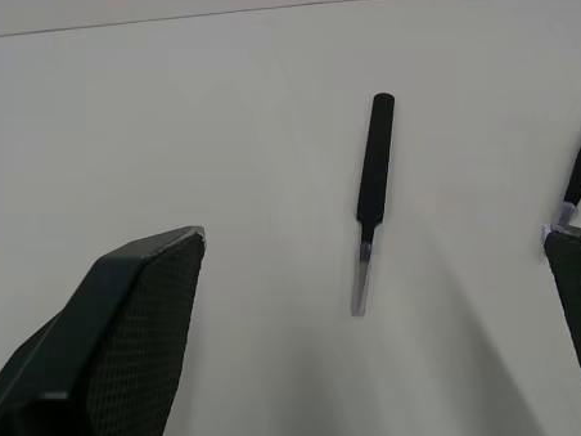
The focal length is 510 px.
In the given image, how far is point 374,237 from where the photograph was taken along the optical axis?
0.16 meters

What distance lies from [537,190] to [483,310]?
0.06 m

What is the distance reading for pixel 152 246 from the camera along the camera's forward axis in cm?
8.6

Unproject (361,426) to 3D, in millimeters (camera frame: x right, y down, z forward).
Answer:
(17, 49, 121)

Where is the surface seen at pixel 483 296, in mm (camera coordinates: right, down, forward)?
(55, 22, 142)

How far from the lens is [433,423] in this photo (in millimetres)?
120

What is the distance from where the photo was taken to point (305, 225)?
0.544 ft

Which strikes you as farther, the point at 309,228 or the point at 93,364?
the point at 309,228

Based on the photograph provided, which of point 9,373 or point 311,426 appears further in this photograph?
point 311,426

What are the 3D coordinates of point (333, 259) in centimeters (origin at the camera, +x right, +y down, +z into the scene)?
(1.3, 1.2, 15.6)

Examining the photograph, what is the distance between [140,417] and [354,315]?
0.256 feet

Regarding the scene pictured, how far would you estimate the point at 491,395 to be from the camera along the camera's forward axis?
12.2cm

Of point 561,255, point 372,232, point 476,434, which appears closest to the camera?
point 561,255

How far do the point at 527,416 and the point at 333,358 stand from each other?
49 millimetres

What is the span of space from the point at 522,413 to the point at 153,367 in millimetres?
89

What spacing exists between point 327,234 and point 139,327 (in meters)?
0.10

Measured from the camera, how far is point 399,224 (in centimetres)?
16.3

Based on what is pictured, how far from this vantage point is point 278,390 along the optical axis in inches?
5.06

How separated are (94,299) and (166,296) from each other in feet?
0.05

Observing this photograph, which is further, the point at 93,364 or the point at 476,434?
the point at 476,434

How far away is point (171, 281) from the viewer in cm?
8.7

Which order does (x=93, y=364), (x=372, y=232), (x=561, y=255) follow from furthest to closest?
(x=372, y=232) → (x=561, y=255) → (x=93, y=364)

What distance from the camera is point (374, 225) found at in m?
0.16
